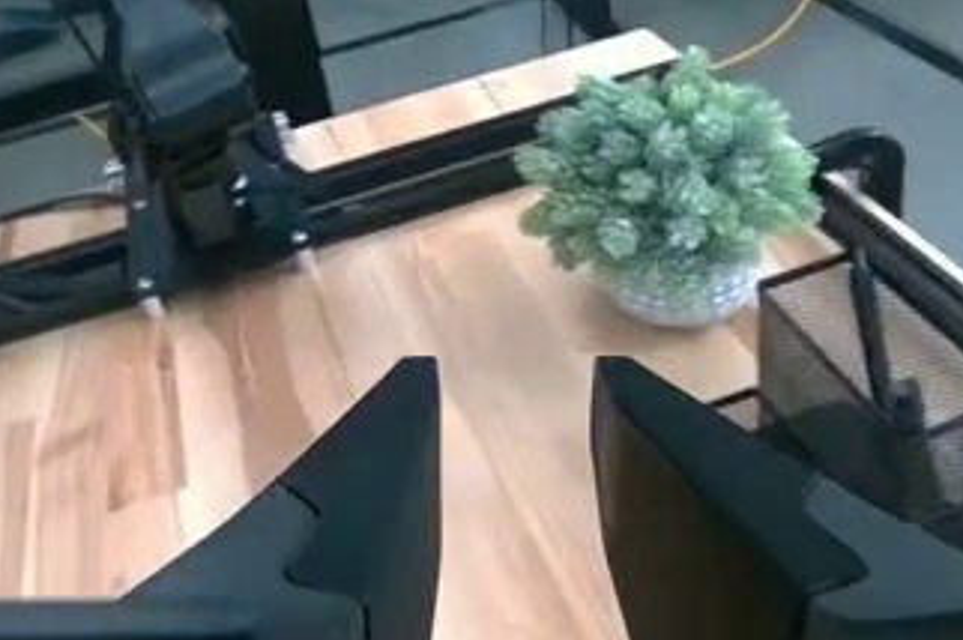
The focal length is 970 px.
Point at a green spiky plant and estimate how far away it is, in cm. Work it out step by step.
Position in the image: (668, 165)
Edges: (549, 242), (780, 105)
Size in pixels = √((780 − 549)² + (242 − 105)²) = 269 px
True size ≈ 13.5 cm
Distance = focal length × true size / size in pixels = 970 × 13.5 / 269 = 48.7 cm
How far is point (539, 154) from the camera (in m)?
0.517
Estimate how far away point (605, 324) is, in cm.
56.1
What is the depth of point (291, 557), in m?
0.062
